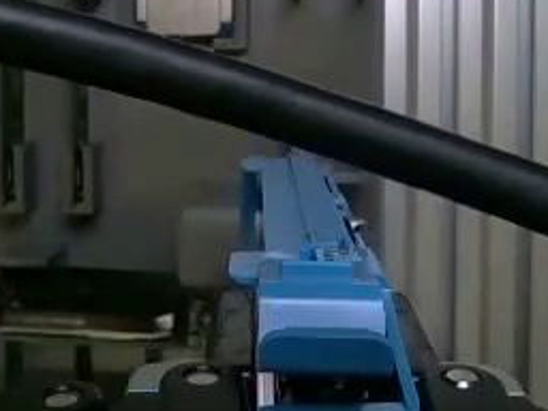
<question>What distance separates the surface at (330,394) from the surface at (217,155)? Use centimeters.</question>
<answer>33.9 centimeters</answer>
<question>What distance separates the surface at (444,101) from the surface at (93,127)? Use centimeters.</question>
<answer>18.8 centimeters</answer>
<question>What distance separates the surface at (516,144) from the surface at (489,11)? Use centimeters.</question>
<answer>7.2 centimeters</answer>
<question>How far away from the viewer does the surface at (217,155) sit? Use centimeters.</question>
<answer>44.8 centimeters</answer>
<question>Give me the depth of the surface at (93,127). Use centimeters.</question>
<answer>44.5 centimeters</answer>
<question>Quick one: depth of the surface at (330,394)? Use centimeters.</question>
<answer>11.5 centimeters</answer>
